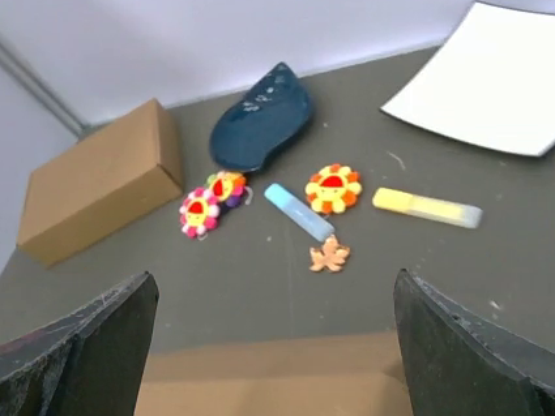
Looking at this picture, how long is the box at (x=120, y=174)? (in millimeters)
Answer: 274 mm
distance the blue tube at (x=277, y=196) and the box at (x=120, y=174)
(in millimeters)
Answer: 256 mm
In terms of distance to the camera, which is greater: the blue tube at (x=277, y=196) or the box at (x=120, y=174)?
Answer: the box
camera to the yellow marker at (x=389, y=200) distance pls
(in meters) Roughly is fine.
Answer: 0.56 m
